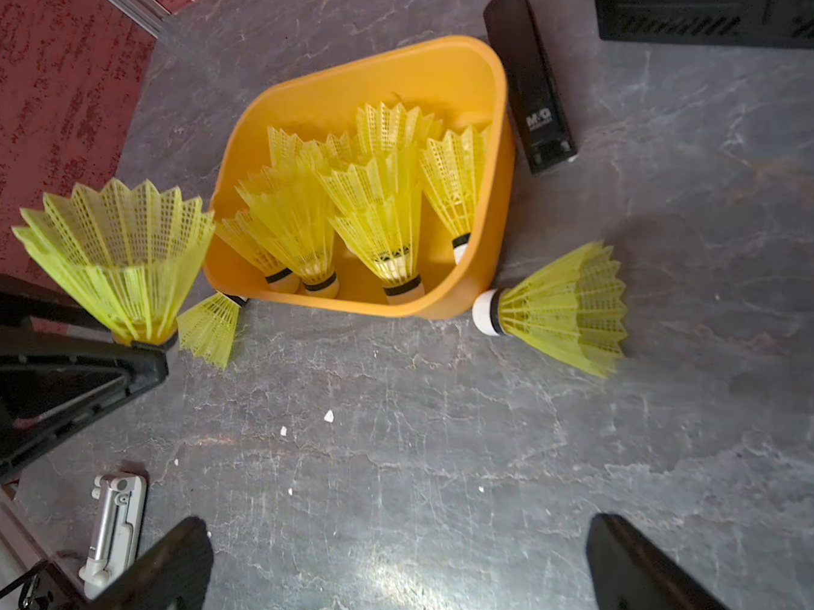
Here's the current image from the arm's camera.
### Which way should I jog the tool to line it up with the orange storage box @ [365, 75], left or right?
left

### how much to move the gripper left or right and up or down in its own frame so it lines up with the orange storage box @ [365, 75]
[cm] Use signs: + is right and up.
[-2, 10]

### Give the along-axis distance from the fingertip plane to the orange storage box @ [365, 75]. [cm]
26

